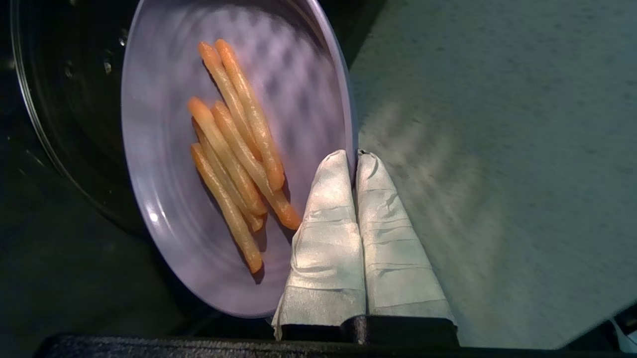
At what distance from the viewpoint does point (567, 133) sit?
0.672ft

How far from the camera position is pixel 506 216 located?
0.228m

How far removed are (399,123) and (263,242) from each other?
144 millimetres

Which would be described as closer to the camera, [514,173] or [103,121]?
[514,173]

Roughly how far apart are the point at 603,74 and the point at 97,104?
15.17 inches

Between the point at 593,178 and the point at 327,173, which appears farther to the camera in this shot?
the point at 593,178

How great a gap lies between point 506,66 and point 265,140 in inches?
6.77

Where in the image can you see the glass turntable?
[45, 124]

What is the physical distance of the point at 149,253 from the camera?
1.006 feet

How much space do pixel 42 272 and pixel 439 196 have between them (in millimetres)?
331

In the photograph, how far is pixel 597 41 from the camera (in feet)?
0.625

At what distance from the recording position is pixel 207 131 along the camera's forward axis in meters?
0.177

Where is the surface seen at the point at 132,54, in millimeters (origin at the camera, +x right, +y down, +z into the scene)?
(-110, -73, 187)

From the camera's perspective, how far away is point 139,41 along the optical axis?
184mm

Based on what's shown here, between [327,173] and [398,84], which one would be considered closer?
[327,173]

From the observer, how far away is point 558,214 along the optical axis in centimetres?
21.5

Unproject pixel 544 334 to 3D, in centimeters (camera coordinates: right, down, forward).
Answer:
(16.7, 11.6, 23.4)

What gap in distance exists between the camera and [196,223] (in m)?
0.204
